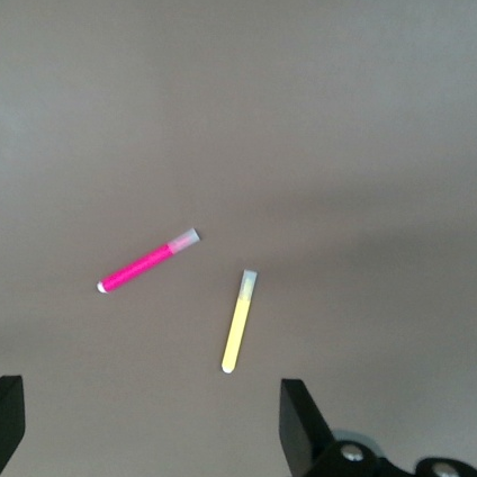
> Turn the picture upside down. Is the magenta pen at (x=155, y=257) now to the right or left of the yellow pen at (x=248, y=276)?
right
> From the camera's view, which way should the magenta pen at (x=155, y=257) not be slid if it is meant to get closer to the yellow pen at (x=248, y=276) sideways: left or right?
left
